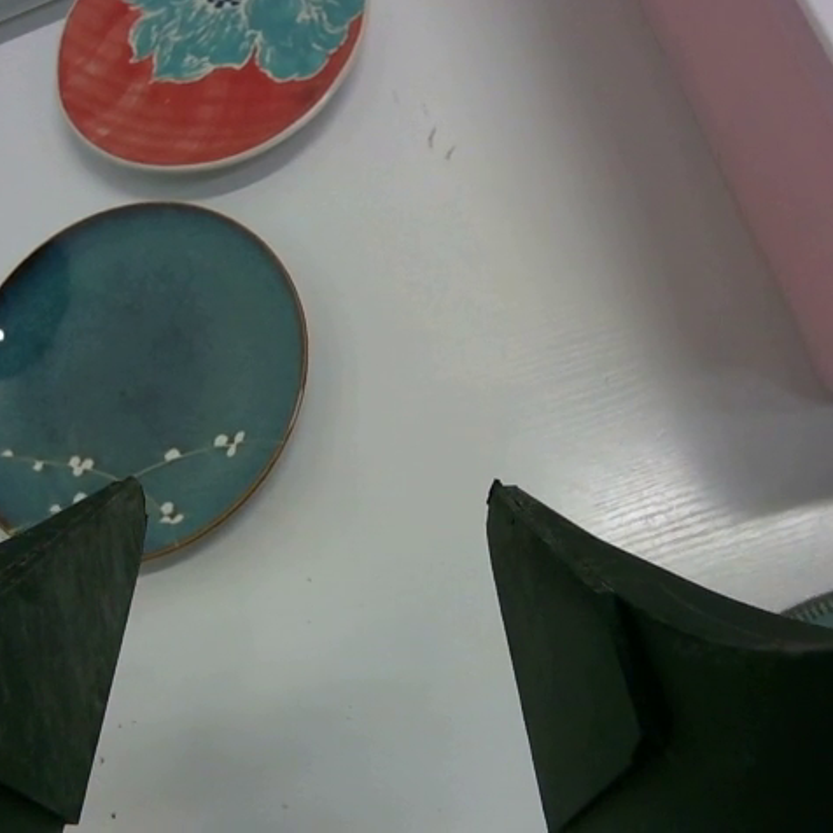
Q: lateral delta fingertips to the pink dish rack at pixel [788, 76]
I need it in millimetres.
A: I need to move sideways to line up with the pink dish rack at pixel [788, 76], and the move is 175mm to the right.
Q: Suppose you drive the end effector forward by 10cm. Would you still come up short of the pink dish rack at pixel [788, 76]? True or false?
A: True
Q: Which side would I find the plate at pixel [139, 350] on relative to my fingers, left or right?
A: In the photo, the plate at pixel [139, 350] is found to the left of the gripper.
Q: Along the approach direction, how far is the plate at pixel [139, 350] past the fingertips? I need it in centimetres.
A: The approach depth from the fingertips to the plate at pixel [139, 350] is about 21.1cm.
